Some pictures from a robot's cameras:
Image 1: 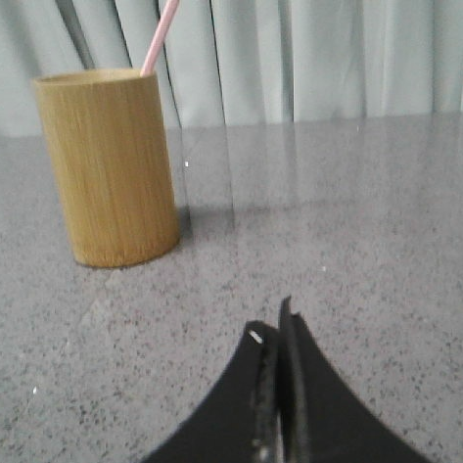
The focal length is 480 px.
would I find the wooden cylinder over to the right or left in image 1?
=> left
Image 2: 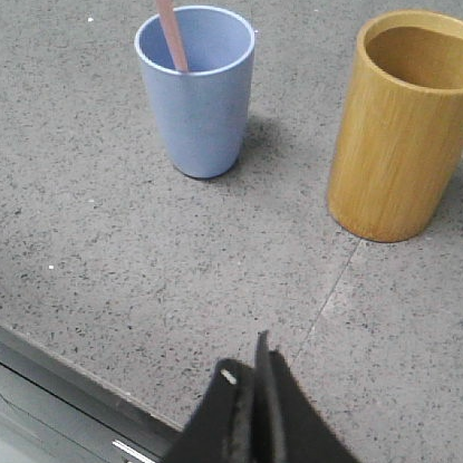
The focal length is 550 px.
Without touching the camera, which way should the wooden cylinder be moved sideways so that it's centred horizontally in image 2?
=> left
